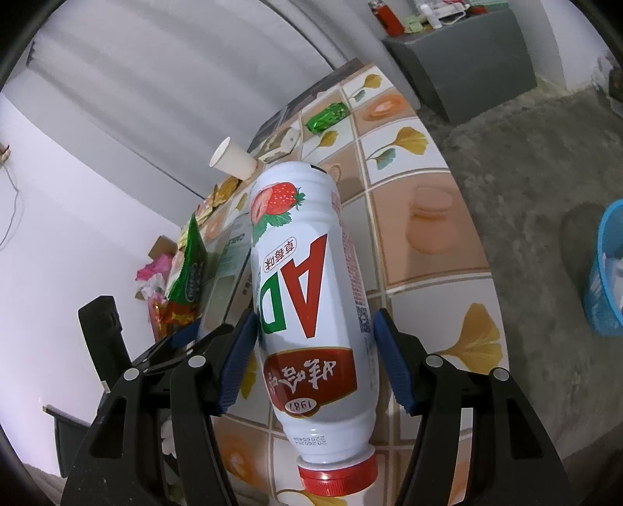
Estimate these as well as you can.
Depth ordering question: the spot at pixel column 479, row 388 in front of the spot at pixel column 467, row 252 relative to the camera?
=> yep
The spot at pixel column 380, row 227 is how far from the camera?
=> Roughly 17.3 centimeters.
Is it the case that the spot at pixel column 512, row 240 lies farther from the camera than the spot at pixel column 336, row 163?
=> yep
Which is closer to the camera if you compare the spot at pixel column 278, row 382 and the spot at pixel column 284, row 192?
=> The spot at pixel column 278, row 382.
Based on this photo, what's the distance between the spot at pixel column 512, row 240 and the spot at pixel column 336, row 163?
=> roughly 52.8 centimeters
